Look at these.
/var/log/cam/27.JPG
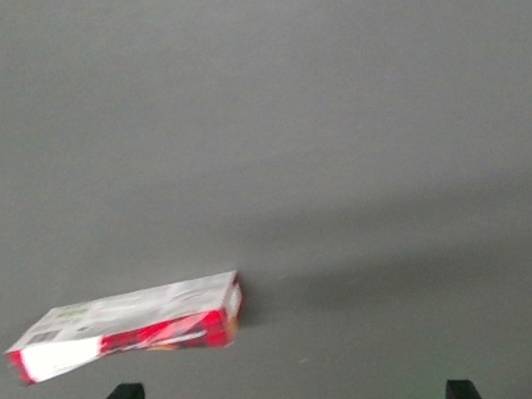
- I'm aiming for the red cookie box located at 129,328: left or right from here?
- Left.
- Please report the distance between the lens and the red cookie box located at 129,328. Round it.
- 49 centimetres.
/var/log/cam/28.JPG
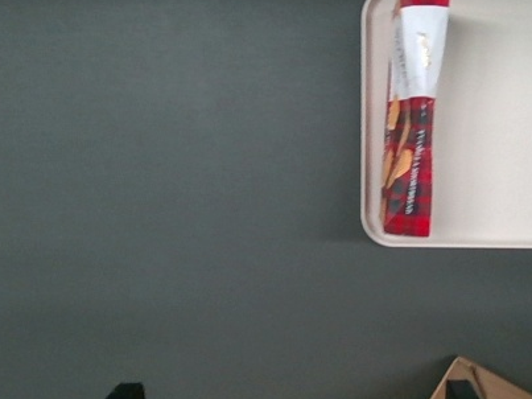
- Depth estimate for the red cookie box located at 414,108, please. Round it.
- 44 centimetres.
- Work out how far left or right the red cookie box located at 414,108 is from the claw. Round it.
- Right: 9 centimetres.
